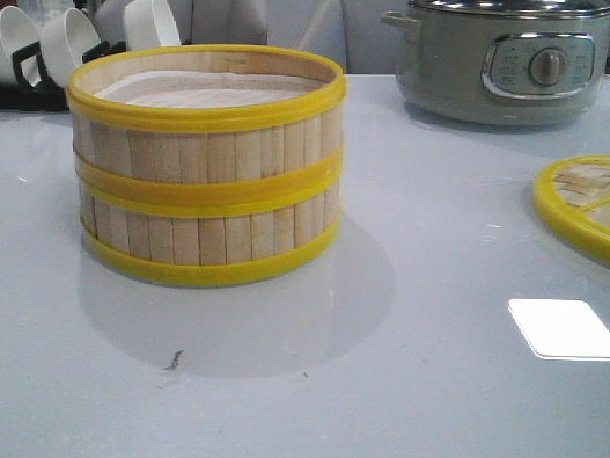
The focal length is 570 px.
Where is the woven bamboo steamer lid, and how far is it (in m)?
(579, 195), 0.476 m
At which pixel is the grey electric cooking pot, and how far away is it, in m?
(456, 67), 0.668 m
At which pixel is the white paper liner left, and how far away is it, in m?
(170, 87), 0.541 m
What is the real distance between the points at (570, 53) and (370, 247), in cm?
36.6
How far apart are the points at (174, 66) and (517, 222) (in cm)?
34.2
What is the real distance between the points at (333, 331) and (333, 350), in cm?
1.8
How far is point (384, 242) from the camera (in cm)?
46.1
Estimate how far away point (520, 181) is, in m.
0.566
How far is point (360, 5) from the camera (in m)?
1.090
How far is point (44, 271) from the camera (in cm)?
42.7
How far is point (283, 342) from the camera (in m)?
0.354
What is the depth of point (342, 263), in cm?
43.3
